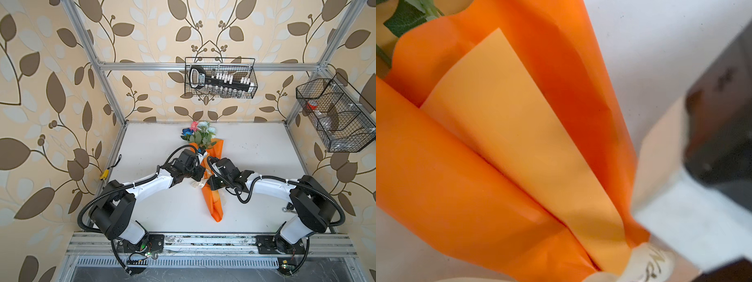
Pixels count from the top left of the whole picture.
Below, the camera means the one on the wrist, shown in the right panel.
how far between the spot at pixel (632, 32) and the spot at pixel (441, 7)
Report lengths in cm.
17.1 cm

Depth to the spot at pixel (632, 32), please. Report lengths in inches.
10.7 in

